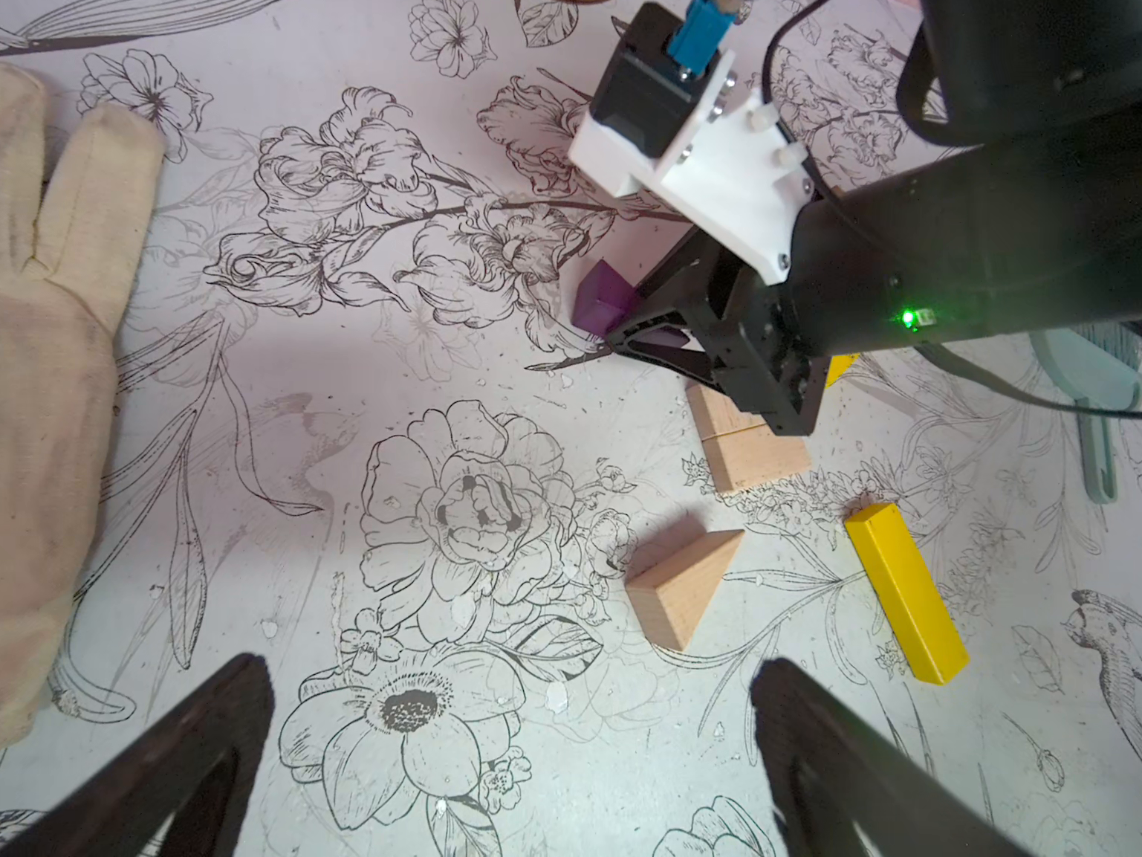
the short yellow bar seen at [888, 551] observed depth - 29 centimeters
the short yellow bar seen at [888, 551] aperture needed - 3 centimeters
